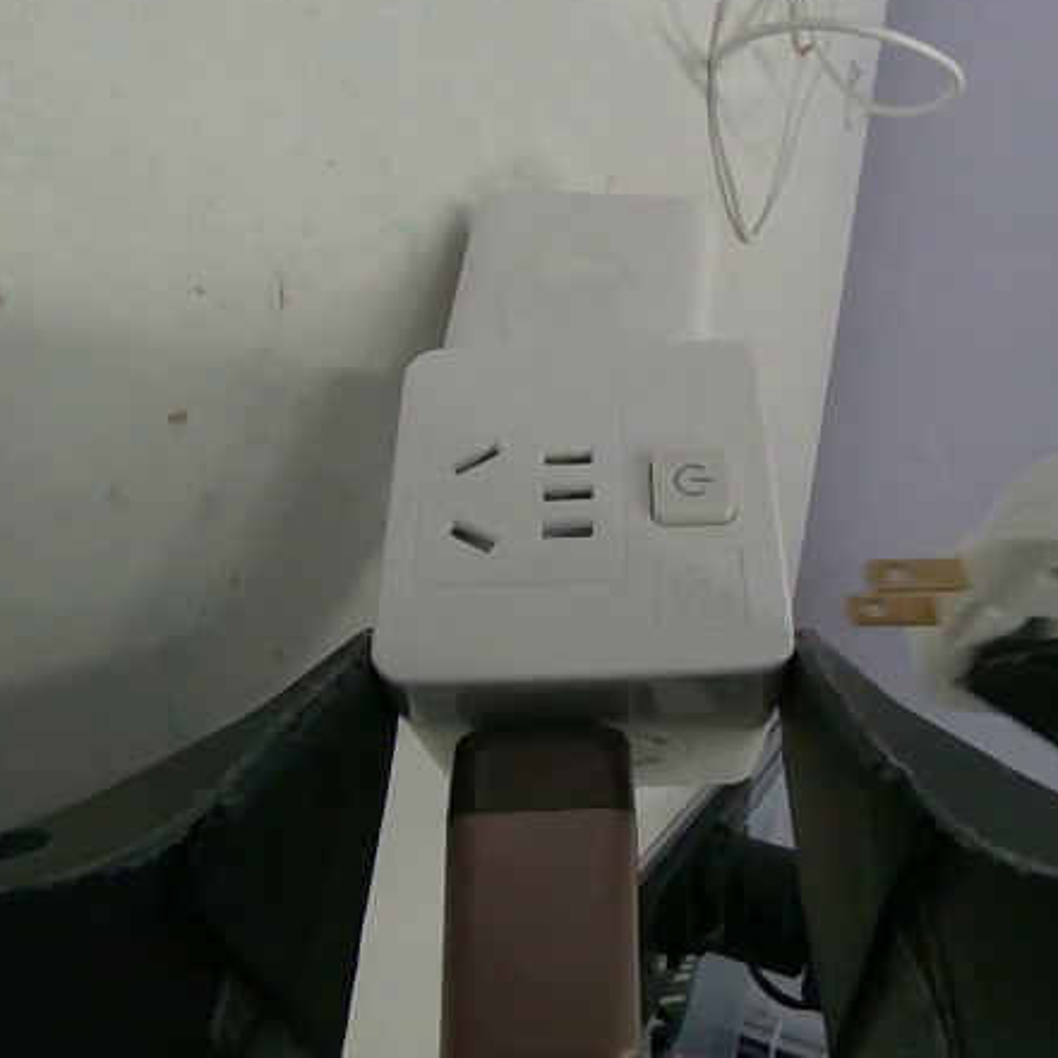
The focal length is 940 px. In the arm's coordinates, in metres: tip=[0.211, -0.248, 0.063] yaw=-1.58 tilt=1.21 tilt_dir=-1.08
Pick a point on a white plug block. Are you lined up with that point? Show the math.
White plug block: at (562, 588)
Going straight down, the gripper lands at: (275, 570)
Offset right in the picture ≈ -0.012 m, after correcting for the viewing angle (in raw pixels, the point is right of the landing spot)
Offset up in the picture ≈ 0.015 m
Picture right, in the arm's axes = (cos(yaw), sin(yaw)) = (cos(-1.58), sin(-1.58)) = (-0.009, -1.000)
Picture up, in the arm's axes = (-sin(yaw), cos(yaw)) = (1.000, -0.009)
Move = offset right × picture right + offset up × picture up = -0.012 × (-0.009, -1.000) + 0.015 × (1.000, -0.009) = (0.015, 0.012) m
New position = tip + move = (0.211, -0.248) + (0.015, 0.012) = (0.226, -0.236) m
Length of the move = √(0.015² + 0.012²) = 0.019 m
Lined up (within 0.02 m)? 0.019 < 0.02, so yes
